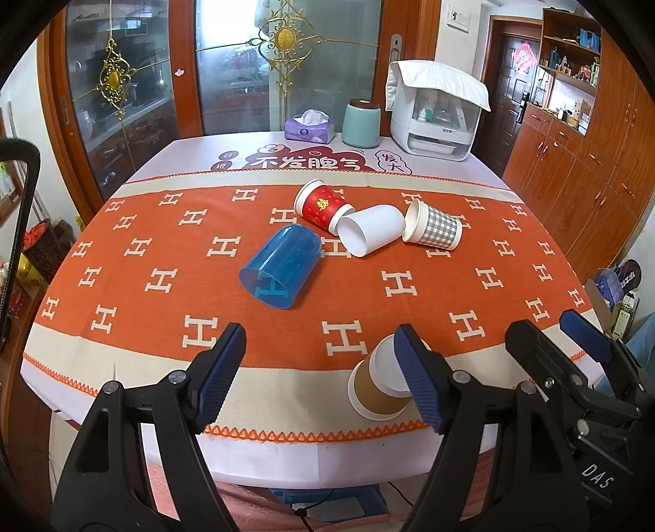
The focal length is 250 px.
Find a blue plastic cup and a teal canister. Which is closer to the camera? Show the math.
Blue plastic cup: pixel (282, 266), depth ~ 28.6 cm
Teal canister: pixel (360, 122), depth ~ 63.8 cm
Compare the depths: 28.6 < 63.8
Answer: blue plastic cup
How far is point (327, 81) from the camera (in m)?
0.706
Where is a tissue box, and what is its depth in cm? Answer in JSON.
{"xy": [311, 130], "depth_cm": 67.4}
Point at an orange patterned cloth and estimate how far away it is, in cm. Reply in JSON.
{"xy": [163, 244], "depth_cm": 37.4}
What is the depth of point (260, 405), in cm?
22.4
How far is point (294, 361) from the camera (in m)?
0.263
